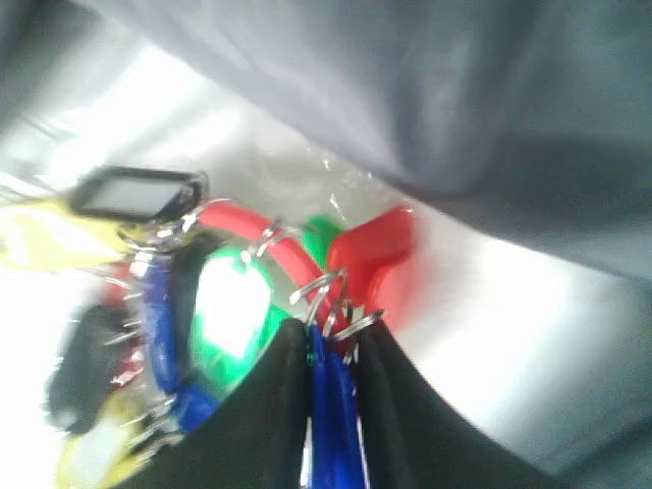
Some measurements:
Query: Is it the case that point column 615, row 345 is closer to the camera than point column 415, row 394?
Result: No
Query: Point column 580, row 273 is how far from the camera in meters? Roughly is fine.
Result: 0.17m
Query: Compute the depth of point column 505, row 410 in camera coordinates. Use meters. Roughly is fine.
Result: 0.17m
Query: is point column 489, row 458 behind point column 464, row 405 depth-wise
Result: No
Query: For this image, determine the depth of point column 567, row 445. Use meters. Roughly is fine.
Result: 0.17m
